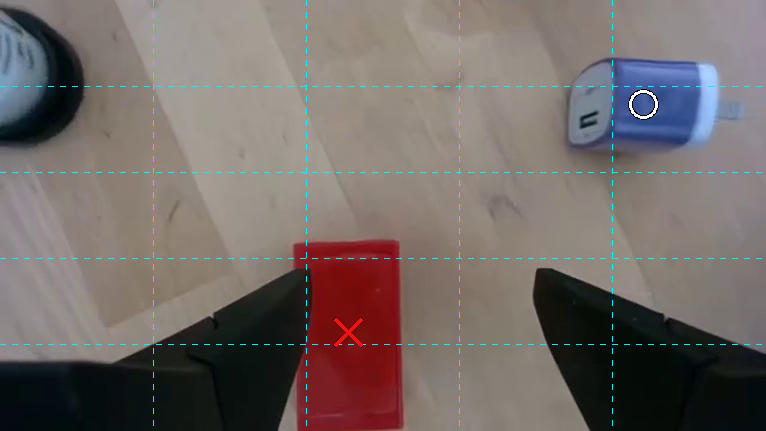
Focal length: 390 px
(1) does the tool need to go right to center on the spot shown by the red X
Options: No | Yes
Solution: No
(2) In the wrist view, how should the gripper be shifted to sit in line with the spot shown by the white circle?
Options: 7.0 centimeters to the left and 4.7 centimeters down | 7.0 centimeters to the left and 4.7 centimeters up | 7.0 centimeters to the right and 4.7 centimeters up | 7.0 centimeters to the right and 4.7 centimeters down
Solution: 7.0 centimeters to the right and 4.7 centimeters up
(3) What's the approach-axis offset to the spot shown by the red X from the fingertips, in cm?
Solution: 0.6 centimeters
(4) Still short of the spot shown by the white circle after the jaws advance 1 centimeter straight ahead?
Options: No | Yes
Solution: Yes
